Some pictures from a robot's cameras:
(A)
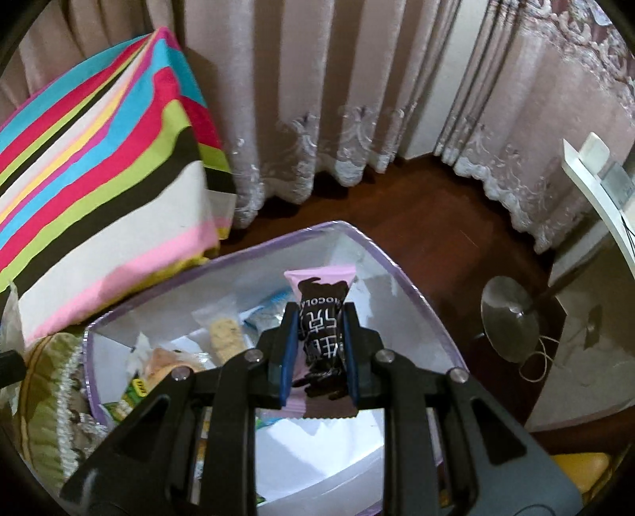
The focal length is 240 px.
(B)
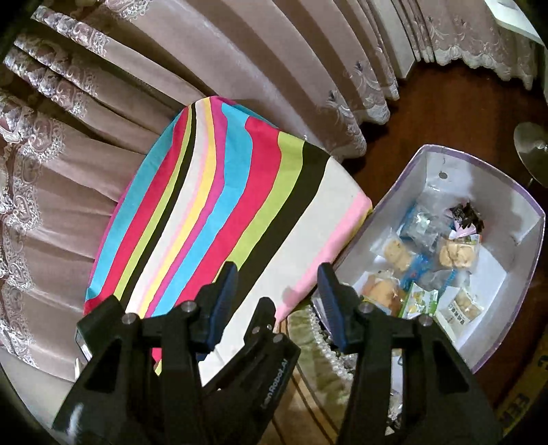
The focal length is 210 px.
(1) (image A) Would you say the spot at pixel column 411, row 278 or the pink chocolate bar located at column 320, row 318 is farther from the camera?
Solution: spot at pixel column 411, row 278
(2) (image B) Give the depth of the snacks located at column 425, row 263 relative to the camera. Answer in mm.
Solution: 272
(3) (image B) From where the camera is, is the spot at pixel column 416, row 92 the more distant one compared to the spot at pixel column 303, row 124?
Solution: yes
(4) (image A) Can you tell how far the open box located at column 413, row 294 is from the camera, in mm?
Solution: 215
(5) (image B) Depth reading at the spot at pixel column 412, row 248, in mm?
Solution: 301
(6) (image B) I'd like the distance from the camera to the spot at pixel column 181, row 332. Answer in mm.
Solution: 63
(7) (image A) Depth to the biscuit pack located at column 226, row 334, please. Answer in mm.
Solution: 245
